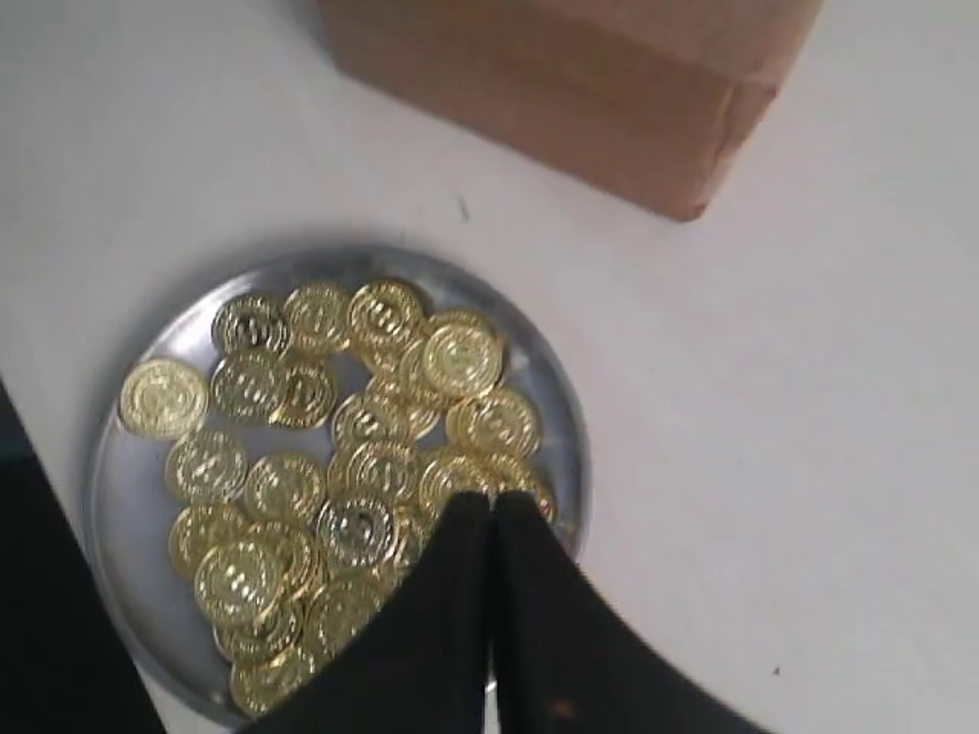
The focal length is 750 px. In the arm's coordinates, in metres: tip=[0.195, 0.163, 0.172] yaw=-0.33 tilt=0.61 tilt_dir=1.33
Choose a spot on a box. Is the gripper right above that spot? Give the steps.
Box: at (634, 95)
Where the gripper would land: (508, 539)
Error right in the picture ≈ 0.046 m
Error up in the picture ≈ 0.162 m
Picture right, in the arm's axes = (cos(yaw), sin(yaw)) = (cos(-0.33), sin(-0.33)) = (0.946, -0.324)
Picture up, in the arm's axes = (-sin(yaw), cos(yaw)) = (0.324, 0.946)
Move = error right * picture right + error up * picture up = 0.046 * (0.946, -0.324) + 0.162 * (0.324, 0.946) = (0.096, 0.138) m
New position = tip + move = (0.195, 0.163) + (0.096, 0.138) = (0.291, 0.301) m
Length of the move = sqrt(0.096^2 + 0.138^2) = 0.168 m
Lined up (within 0.02 m)? 0.168 >= 0.02, so no
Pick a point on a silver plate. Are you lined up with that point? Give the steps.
Silver plate: at (130, 511)
Where the gripper would land: (508, 539)
Error right in the picture ≈ -0.152 m
Error up in the picture ≈ 0.008 m
Picture right, in the arm's axes = (cos(yaw), sin(yaw)) = (cos(-0.33), sin(-0.33)) = (0.946, -0.324)
Picture up, in the arm's axes = (-sin(yaw), cos(yaw)) = (0.324, 0.946)
Move = error right * picture right + error up * picture up = -0.152 * (0.946, -0.324) + 0.008 * (0.324, 0.946) = (-0.141, 0.057) m
New position = tip + move = (0.195, 0.163) + (-0.141, 0.057) = (0.054, 0.220) m
Length of the move = sqrt((-0.141)^2 + 0.057^2) = 0.152 m
Lined up (within 0.02 m)? 0.152 >= 0.02, so no
